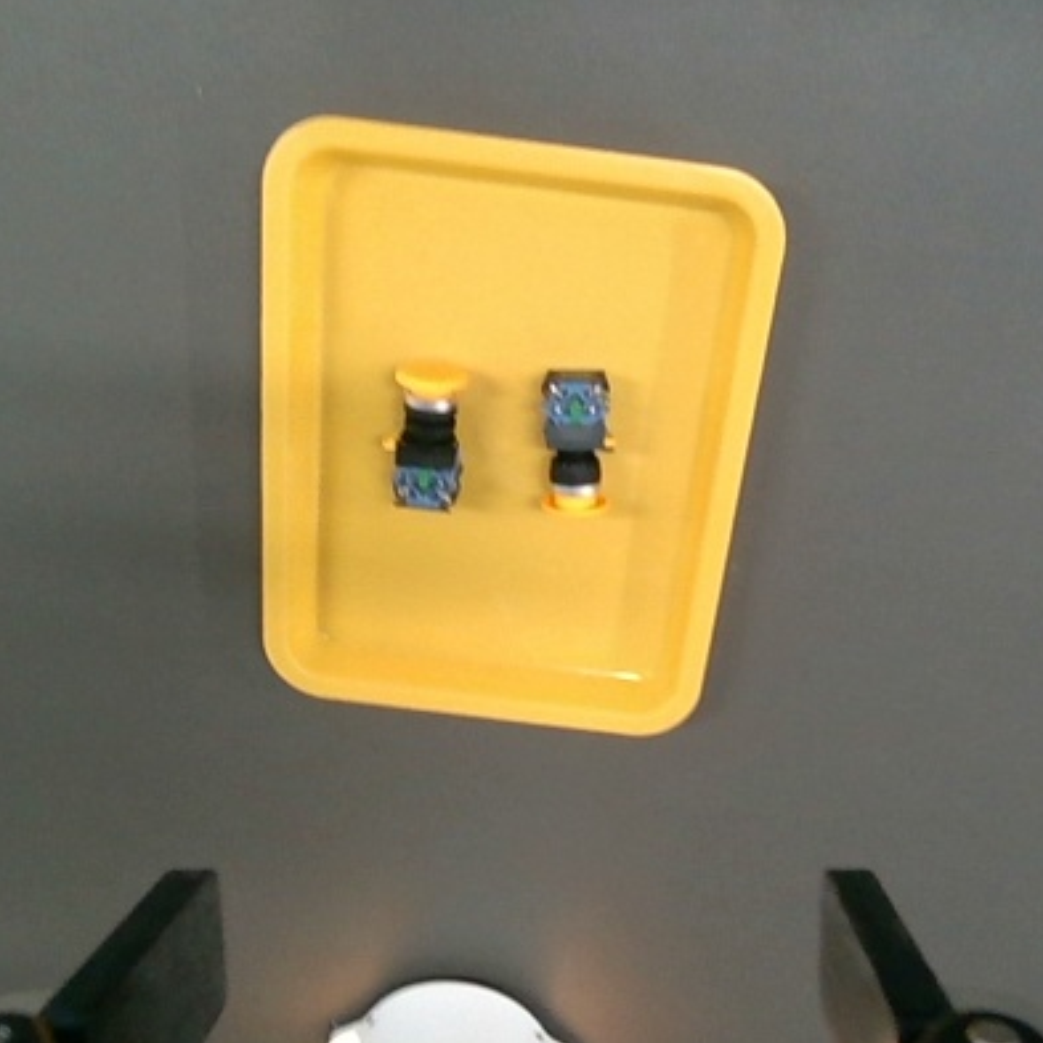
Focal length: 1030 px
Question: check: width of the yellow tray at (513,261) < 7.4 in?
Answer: no

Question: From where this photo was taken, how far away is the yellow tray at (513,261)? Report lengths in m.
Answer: The depth is 0.555 m.

